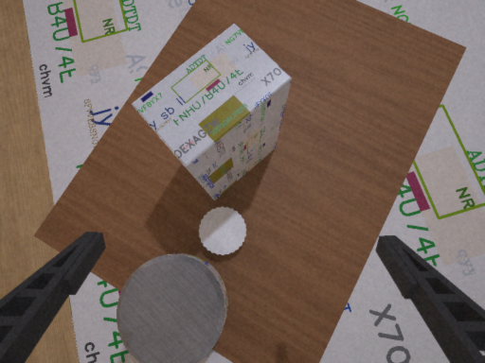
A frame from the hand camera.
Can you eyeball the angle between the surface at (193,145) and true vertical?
about 90 deg
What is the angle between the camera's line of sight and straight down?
about 12 deg
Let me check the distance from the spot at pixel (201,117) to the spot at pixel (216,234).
about 125 mm
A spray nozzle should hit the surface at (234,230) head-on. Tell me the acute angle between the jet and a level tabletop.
about 90 deg
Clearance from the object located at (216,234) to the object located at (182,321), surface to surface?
about 10 mm
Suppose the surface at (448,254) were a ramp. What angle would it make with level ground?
about 0 deg
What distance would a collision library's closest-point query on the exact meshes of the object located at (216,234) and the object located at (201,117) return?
about 9 mm
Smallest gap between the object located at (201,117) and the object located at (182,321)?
about 52 mm
